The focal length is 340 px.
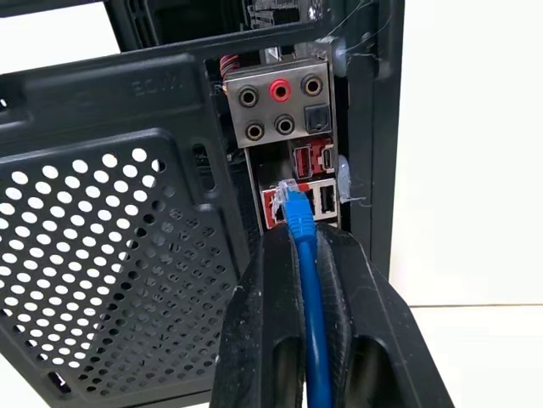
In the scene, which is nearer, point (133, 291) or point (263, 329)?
point (263, 329)

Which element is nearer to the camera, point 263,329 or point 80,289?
point 263,329

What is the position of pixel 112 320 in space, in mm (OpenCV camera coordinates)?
(-71, 53, 152)

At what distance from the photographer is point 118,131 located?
0.359 feet

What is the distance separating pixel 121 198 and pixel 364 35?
102mm

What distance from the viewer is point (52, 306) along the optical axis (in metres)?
0.147

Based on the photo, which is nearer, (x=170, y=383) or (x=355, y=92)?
(x=355, y=92)

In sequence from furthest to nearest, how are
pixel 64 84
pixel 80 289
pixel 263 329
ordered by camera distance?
pixel 80 289
pixel 64 84
pixel 263 329

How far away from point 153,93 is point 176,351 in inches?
4.74

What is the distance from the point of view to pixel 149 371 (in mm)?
166

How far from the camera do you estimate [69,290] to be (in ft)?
0.473

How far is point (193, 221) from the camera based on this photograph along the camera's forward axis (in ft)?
0.430

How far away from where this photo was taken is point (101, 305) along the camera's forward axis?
14.9 centimetres

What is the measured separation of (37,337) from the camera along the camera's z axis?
0.153 metres

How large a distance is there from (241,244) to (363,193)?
0.179 feet

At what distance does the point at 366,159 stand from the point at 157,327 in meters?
0.119

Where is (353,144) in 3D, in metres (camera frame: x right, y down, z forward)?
(0.033, -0.023, 0.128)

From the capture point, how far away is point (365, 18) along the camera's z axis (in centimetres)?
10.5

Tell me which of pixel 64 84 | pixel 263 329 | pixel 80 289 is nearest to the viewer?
pixel 263 329

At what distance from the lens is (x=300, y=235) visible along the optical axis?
0.086m

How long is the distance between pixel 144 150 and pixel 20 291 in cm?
8.9

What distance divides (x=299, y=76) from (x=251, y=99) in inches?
0.70

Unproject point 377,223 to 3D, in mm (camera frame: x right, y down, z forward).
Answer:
(49, 9, 149)
